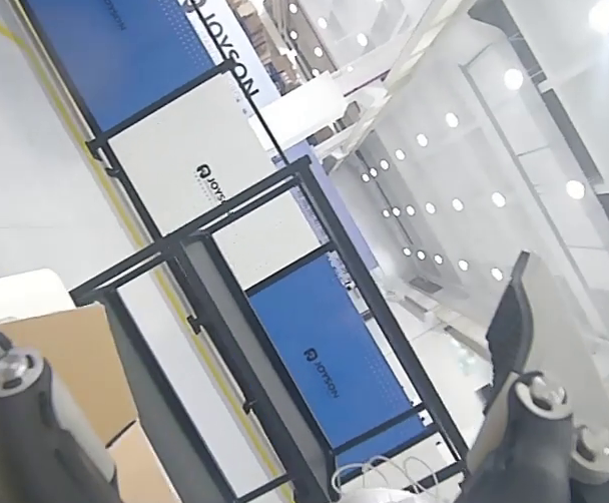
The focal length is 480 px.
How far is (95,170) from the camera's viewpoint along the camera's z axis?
2.96 metres

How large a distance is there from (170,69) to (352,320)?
2.05m

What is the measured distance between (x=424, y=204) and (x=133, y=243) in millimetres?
3868

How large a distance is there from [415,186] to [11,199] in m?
4.69

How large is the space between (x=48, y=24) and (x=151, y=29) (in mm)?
748

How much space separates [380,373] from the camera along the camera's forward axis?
319.3 cm

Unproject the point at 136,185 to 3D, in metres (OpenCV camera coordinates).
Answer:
(-1.122, -0.438, 3.150)

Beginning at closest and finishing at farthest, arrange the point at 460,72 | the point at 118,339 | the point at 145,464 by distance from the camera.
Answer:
the point at 145,464
the point at 118,339
the point at 460,72

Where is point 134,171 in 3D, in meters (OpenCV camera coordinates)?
(-1.136, -0.532, 3.148)

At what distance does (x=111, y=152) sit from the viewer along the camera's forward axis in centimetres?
313.9

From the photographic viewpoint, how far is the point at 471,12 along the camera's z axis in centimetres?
477.3

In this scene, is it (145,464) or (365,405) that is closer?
(145,464)

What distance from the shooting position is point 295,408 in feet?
4.30

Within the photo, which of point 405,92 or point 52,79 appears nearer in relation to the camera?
point 52,79

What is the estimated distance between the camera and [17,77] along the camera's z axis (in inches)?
102.27

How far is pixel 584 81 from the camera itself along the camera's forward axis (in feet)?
14.25

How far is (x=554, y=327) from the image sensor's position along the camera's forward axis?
0.10 meters

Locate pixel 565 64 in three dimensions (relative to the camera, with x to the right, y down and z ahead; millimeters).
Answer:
(2408, -1720, 4382)

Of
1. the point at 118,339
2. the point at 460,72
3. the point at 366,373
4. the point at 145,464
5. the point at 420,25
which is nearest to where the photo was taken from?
the point at 145,464

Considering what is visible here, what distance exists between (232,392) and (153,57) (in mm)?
2310

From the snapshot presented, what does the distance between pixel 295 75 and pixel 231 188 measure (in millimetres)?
3075

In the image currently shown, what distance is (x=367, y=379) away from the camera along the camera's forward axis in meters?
3.19
